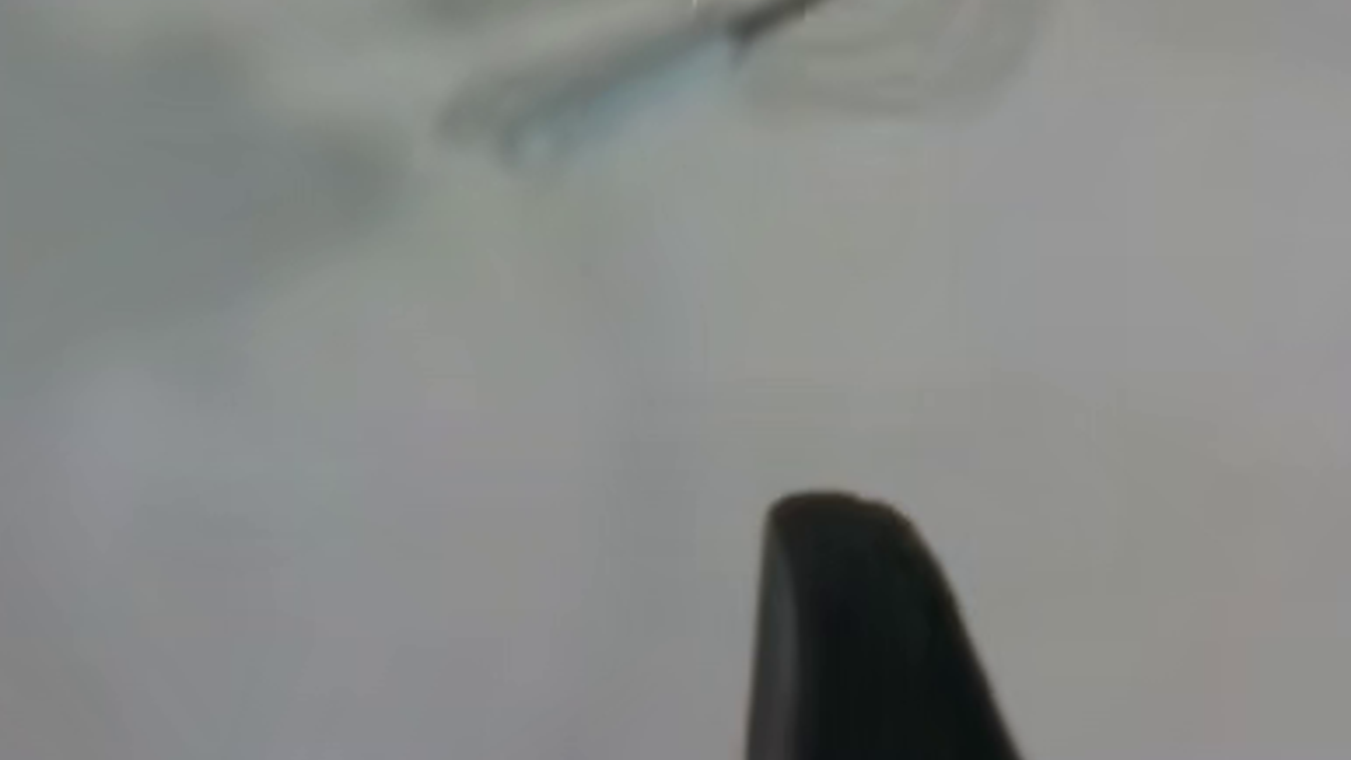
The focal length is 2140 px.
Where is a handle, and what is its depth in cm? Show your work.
Location: (554, 113)
Opposite edges: (480, 137), (739, 53)
Size in pixels = sqrt((739 - 480)**2 + (137 - 53)**2) = 272 px
True size ~ 6.4 cm
Distance = focal length * true size / size in pixels = 2140 * 6.4 / 272 = 50.4 cm
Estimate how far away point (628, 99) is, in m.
0.499
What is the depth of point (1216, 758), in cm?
52.9
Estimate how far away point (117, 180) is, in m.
0.487
